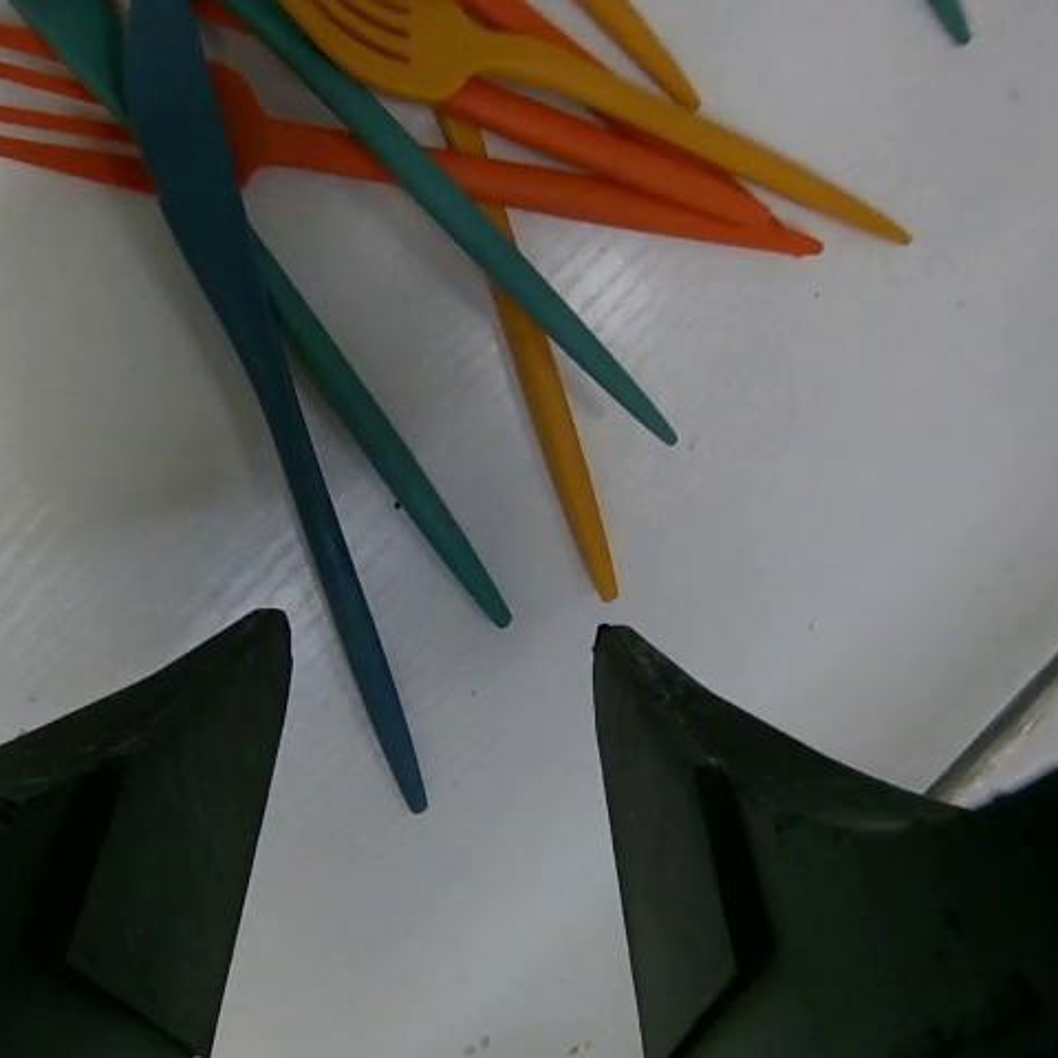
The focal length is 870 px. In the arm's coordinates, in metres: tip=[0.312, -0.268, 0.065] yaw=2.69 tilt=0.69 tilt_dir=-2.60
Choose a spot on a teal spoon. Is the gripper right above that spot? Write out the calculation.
Teal spoon: at (82, 31)
Spot straight below the gripper: (358, 550)
Error right in the picture ≈ -0.044 m
Error up in the picture ≈ 0.094 m
Picture right, in the arm's axes = (cos(yaw), sin(yaw)) = (cos(2.69), sin(2.69)) = (-0.900, 0.436)
Picture up, in the arm's axes = (-sin(yaw), cos(yaw)) = (-0.436, -0.900)
Move = error right · picture right + error up · picture up = -0.044 · (-0.900, 0.436) + 0.094 · (-0.436, -0.900) = (-0.001, -0.104) m
Target = tip + move = (0.312, -0.268) + (-0.001, -0.104) = (0.311, -0.372) m
Distance to move = √((-0.001)² + (-0.104)²) = 0.104 m
Lined up (within 0.02 m)? 0.104 ≥ 0.02, so no
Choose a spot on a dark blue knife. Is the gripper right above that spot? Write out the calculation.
Dark blue knife: at (175, 111)
Spot straight below the gripper: (358, 550)
Error right in the picture ≈ -0.032 m
Error up in the picture ≈ 0.084 m
Picture right, in the arm's axes = (cos(yaw), sin(yaw)) = (cos(2.69), sin(2.69)) = (-0.900, 0.436)
Picture up, in the arm's axes = (-sin(yaw), cos(yaw)) = (-0.436, -0.900)
Move = error right · picture right + error up · picture up = -0.032 · (-0.900, 0.436) + 0.084 · (-0.436, -0.900) = (-0.008, -0.090) m
Target = tip + move = (0.312, -0.268) + (-0.008, -0.090) = (0.304, -0.358) m
Distance to move = √((-0.008)² + (-0.090)²) = 0.090 m
Lined up (within 0.02 m)? 0.090 ≥ 0.02, so no
